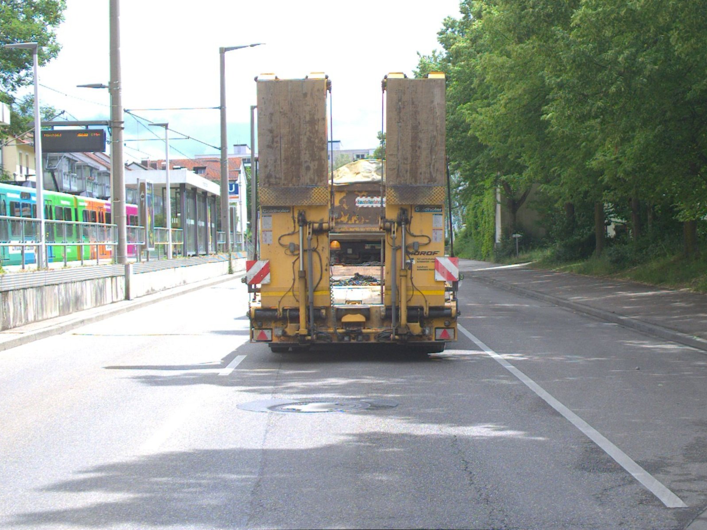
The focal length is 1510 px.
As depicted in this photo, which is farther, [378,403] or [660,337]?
[660,337]

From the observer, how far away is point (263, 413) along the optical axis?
531 inches

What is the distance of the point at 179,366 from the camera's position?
18.3 m

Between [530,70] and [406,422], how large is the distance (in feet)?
94.1

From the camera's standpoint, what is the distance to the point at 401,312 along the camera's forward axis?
1802 centimetres

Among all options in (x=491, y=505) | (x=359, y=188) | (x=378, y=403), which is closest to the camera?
(x=491, y=505)

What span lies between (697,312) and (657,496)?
736 inches

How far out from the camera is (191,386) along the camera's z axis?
15.9 meters

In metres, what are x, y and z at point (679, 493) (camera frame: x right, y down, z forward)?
(1.97, 1.37, 9.11)

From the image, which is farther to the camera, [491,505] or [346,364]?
[346,364]

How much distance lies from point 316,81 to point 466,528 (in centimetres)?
1017

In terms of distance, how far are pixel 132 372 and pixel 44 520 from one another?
9076mm

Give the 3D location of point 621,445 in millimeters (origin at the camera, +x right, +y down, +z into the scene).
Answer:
(1995, 1339, 11268)

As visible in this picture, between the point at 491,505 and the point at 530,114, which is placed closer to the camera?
the point at 491,505

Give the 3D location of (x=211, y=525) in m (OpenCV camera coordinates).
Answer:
(-0.78, 1.41, 8.30)

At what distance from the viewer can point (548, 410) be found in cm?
1357

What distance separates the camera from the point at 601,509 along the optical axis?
870 centimetres

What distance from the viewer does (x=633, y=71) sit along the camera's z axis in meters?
24.4

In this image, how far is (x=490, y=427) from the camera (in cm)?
1236

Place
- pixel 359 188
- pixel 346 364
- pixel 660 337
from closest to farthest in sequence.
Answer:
1. pixel 346 364
2. pixel 660 337
3. pixel 359 188

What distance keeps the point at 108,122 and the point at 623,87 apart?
48.1 feet

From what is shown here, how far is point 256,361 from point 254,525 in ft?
35.7

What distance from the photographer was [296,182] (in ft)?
58.0
